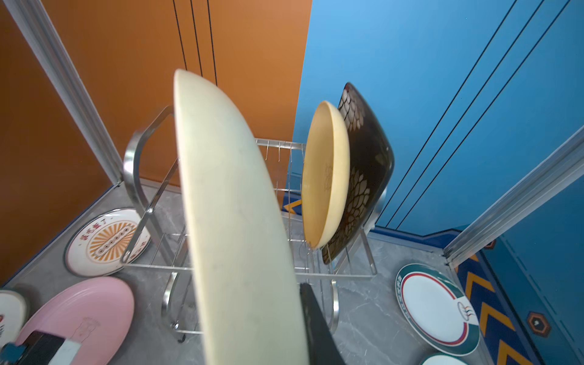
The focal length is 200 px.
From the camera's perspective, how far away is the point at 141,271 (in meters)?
0.532

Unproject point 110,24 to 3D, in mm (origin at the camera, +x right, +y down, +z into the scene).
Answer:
(-391, -320, 459)

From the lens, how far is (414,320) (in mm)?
519

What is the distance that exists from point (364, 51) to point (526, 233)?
1.890 ft

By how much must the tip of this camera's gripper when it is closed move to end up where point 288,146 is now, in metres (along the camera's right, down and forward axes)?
(0.009, -0.109, 0.330)

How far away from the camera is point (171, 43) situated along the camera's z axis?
460 mm

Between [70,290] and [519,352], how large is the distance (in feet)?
3.397

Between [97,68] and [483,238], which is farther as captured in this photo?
[483,238]

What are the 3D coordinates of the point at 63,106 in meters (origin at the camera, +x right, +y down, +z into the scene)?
(-0.611, -0.180, 0.565)

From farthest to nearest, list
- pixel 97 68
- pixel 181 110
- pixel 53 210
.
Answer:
pixel 53 210 > pixel 97 68 > pixel 181 110

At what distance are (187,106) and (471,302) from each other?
87.6cm

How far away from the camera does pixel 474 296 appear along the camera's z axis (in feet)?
1.974

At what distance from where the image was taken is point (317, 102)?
48.2cm

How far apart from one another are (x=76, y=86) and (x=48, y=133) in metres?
0.138

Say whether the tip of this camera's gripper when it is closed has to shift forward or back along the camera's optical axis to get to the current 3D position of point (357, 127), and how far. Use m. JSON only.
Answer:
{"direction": "forward", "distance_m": 0.203}

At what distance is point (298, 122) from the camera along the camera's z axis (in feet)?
1.712

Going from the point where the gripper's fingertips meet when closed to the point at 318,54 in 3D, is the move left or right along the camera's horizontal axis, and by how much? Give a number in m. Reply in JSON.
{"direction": "right", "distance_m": 0.071}

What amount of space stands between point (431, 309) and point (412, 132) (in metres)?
0.440

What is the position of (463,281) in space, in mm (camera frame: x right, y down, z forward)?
(563, 310, 644)

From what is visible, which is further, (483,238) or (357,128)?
(483,238)

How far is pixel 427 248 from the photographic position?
0.683m

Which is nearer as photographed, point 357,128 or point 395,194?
point 357,128

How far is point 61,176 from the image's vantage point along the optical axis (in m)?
0.590

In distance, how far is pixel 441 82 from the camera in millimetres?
413

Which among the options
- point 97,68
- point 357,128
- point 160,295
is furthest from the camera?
point 97,68

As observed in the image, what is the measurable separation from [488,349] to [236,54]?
3.055ft

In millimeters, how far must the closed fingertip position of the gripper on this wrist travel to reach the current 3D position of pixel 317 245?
165
